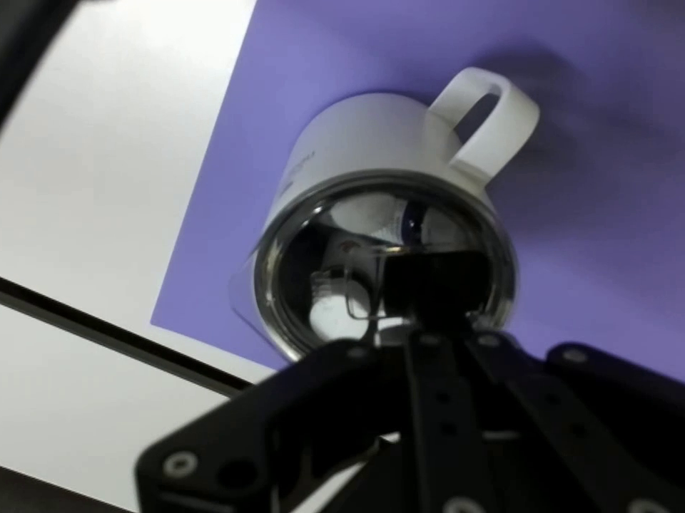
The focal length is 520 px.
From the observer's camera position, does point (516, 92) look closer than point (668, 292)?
Yes

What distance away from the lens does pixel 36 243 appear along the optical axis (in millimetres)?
280

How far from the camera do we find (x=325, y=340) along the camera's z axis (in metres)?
0.182

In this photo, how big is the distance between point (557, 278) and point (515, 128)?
14.0 cm

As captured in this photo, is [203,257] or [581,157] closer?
[581,157]

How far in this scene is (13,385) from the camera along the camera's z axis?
1.104 ft

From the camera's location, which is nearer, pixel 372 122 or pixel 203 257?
pixel 372 122

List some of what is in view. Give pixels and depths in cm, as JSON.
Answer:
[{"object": "silver lid", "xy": [369, 214], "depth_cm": 16.7}]

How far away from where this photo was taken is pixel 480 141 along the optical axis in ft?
0.529

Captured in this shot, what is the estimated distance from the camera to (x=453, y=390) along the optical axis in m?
0.100

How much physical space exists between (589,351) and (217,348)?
0.235m

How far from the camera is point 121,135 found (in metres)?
0.247

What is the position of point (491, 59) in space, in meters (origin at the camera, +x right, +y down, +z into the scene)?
(0.062, -0.083, 0.221)

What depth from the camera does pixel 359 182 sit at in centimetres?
15.3

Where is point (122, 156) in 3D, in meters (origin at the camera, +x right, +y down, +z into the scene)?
(-0.107, -0.049, 0.253)

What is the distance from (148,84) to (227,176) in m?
0.053

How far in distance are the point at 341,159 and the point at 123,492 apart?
11.3 cm

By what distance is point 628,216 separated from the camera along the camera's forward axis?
0.840ft
